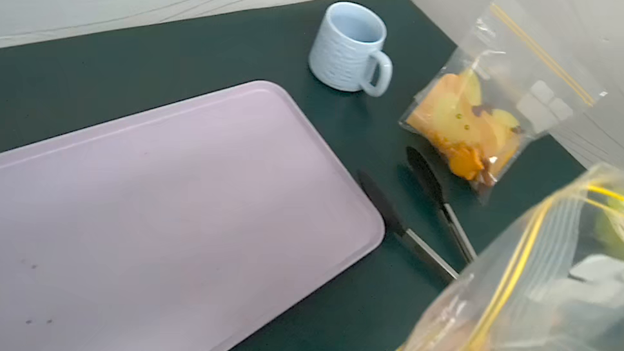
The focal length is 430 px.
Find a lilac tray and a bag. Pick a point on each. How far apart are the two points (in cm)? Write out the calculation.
Lilac tray: at (127, 239), depth: about 41.6 cm
Bag: at (501, 91), depth: about 59.6 cm
Offset in the image plane: about 44.3 cm
Depth offset = 59.6 - 41.6 = 18.0 cm
Total distance = sqrt(offset in the image plane^2 + depth offset^2) = sqrt(44.3^2 + 18.0^2) = 47.8 cm
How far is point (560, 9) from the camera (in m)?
0.745
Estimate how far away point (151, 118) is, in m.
0.509
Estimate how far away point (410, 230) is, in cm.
51.4
